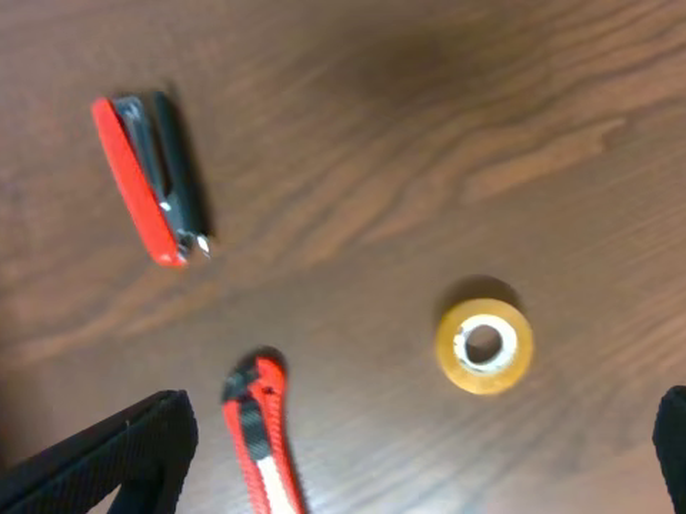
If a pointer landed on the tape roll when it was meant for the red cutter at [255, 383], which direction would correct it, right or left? Left
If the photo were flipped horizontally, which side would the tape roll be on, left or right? Left
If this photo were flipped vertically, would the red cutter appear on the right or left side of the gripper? Left
